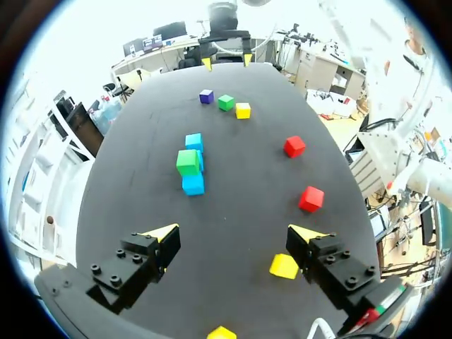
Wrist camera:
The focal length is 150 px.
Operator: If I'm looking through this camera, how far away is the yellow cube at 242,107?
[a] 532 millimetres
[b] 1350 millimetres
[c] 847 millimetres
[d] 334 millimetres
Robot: d
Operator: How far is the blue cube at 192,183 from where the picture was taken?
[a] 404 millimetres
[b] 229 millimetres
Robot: b
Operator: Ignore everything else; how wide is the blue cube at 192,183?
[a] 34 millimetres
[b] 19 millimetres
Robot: a
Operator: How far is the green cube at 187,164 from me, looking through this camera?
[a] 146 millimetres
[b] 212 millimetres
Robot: b
